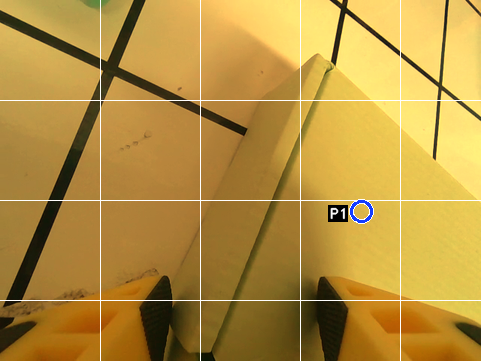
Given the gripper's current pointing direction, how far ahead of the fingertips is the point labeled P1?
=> ~20 millimetres
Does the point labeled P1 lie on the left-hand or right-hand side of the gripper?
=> Right
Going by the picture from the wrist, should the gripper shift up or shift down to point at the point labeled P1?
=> Up
